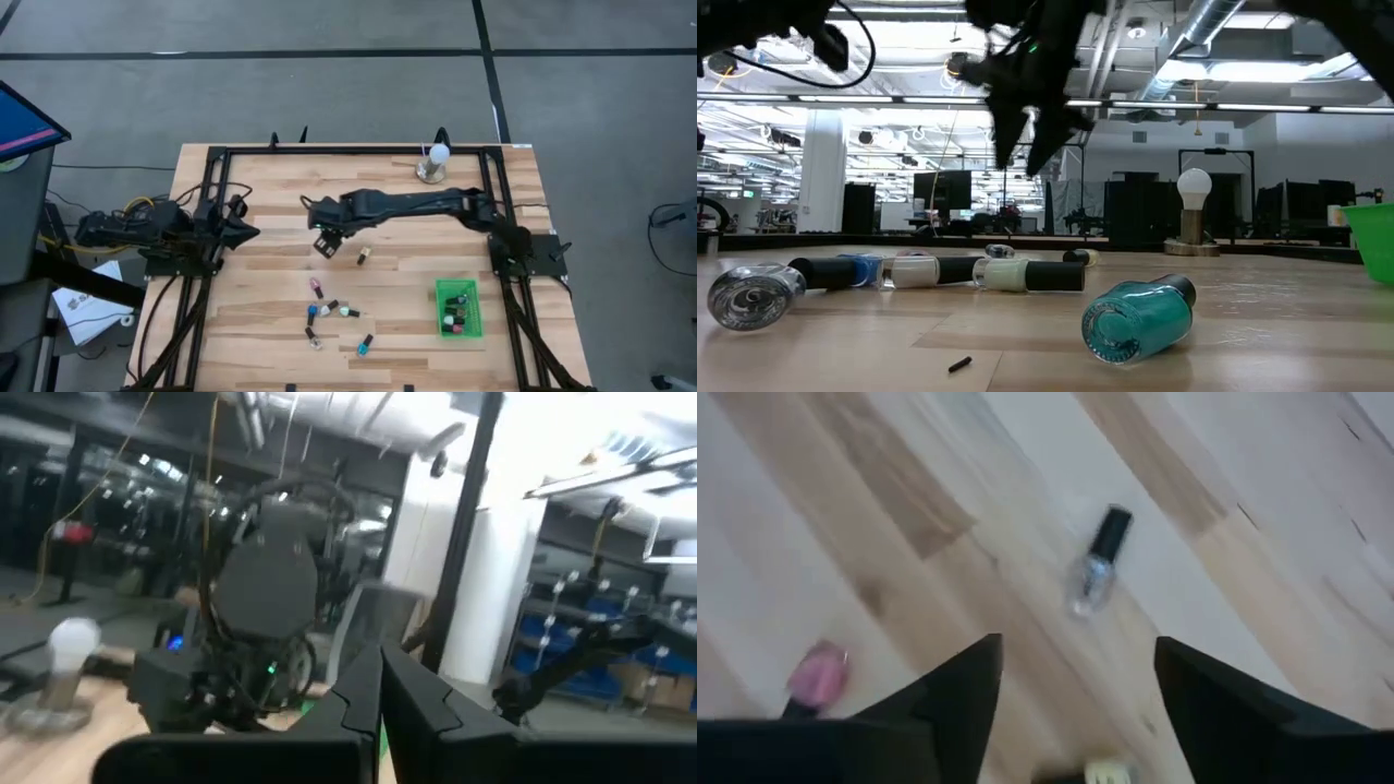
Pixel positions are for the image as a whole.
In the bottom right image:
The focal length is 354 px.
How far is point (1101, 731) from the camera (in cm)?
21.0
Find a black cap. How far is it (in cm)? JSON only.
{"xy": [1112, 530], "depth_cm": 20.1}
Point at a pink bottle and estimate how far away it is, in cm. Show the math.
Location: (817, 677)
Opposite edges: (793, 672), (839, 697)
Size in pixels = √((839 - 793)² + (697 - 672)²) = 52 px
Real size ≈ 2.8 cm
Distance = focal length · real size / size in pixels = 354 · 2.8 / 52 = 19.1 cm
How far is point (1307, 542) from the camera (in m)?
0.213
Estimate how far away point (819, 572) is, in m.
0.213
